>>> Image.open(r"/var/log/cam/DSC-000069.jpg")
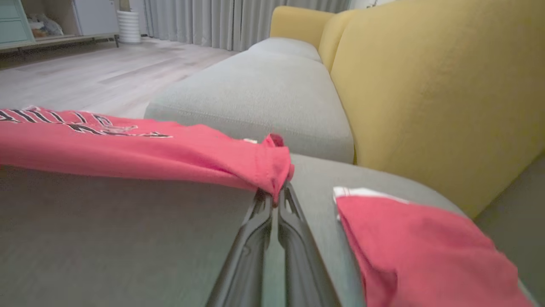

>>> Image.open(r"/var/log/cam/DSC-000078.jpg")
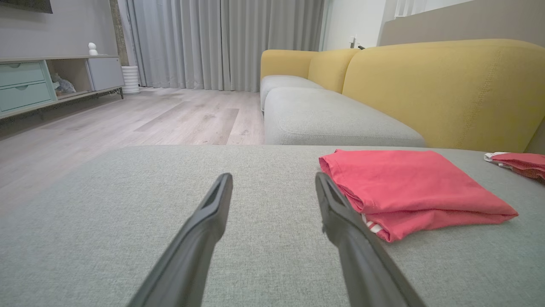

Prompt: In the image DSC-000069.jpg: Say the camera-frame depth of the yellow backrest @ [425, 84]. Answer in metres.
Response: 0.363 metres

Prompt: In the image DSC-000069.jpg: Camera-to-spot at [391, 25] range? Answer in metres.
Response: 0.532 metres

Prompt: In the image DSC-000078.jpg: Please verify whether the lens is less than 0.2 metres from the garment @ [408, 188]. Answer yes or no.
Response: No

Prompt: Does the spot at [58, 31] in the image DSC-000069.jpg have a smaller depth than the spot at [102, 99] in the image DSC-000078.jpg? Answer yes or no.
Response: Yes

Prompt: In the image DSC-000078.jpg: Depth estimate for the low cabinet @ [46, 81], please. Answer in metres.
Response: 1.464 metres

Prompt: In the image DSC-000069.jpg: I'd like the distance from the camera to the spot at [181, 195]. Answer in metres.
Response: 0.218 metres

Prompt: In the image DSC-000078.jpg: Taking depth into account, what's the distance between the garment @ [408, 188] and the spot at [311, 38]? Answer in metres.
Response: 3.574 metres

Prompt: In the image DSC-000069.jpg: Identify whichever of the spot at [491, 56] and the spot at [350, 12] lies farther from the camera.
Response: The spot at [350, 12]

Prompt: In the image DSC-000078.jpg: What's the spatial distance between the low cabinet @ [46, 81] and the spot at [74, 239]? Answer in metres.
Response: 2.080 metres

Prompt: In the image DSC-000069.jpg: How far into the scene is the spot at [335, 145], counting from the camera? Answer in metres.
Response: 0.507 metres

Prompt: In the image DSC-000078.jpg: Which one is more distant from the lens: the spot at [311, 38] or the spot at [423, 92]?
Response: The spot at [311, 38]

